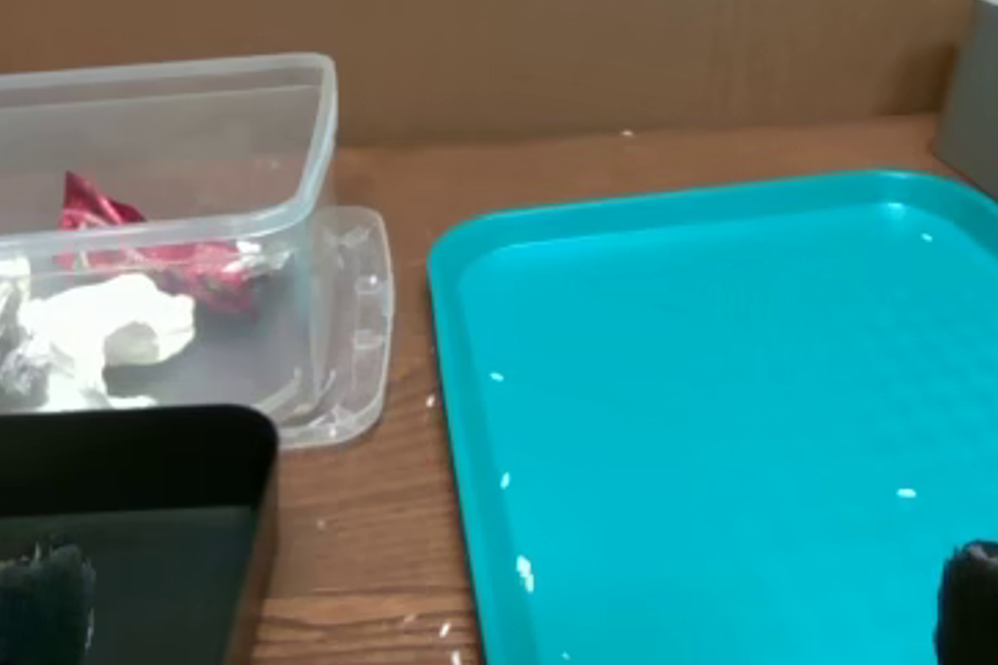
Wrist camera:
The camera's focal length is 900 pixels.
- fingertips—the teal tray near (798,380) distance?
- 30.2 centimetres
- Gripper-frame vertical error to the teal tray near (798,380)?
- down 13.7 centimetres
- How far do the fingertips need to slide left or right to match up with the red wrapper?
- left 10.8 centimetres
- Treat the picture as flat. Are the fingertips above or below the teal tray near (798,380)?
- below
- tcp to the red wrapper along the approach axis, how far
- 20.6 centimetres
